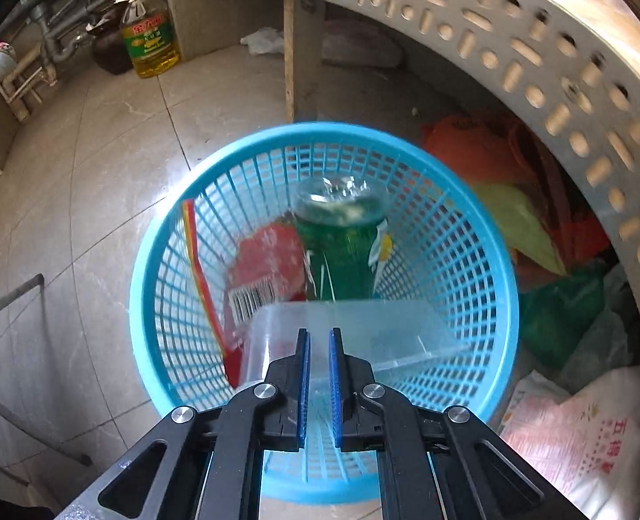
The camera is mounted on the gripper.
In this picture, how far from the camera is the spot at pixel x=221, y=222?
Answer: 0.192m.
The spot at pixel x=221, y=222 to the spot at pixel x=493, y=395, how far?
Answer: 0.220m.
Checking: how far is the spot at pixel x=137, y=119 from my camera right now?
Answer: 0.496m.
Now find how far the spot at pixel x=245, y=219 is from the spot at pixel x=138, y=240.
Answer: 0.288m.
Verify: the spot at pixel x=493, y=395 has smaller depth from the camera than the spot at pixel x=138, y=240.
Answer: Yes.
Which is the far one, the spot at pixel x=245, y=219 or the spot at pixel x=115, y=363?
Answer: The spot at pixel x=115, y=363.
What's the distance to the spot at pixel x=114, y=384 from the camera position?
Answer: 0.281m.
